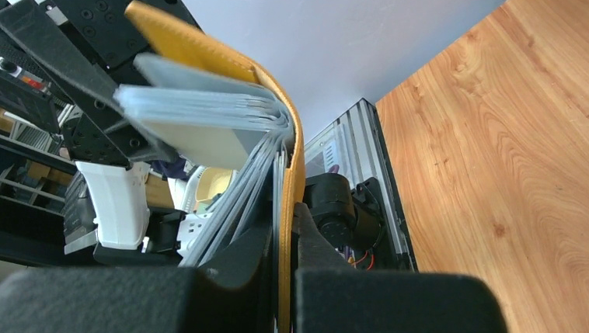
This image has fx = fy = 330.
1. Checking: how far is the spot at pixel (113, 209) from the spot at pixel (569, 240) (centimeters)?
About 50.6 cm
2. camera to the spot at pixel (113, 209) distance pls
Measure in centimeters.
About 41.1 cm
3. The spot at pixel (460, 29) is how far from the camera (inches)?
About 23.3 in
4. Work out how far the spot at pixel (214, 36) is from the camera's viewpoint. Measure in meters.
About 0.603 m
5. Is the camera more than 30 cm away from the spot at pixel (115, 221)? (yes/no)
Yes
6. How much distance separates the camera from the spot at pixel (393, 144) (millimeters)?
About 583 mm
